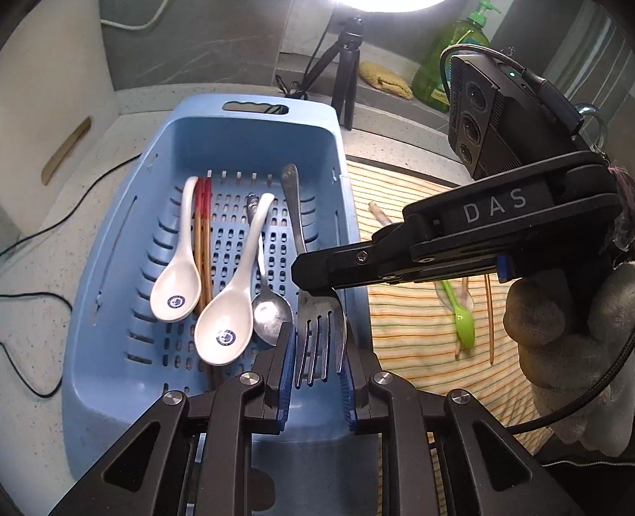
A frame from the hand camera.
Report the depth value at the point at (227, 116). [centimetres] 21.4 cm.
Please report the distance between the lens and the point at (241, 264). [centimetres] 20.5 cm.
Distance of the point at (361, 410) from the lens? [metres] 0.066 m.
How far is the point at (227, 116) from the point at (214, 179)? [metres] 0.075 m.
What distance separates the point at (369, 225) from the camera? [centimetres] 24.7 cm.
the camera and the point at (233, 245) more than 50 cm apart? No.
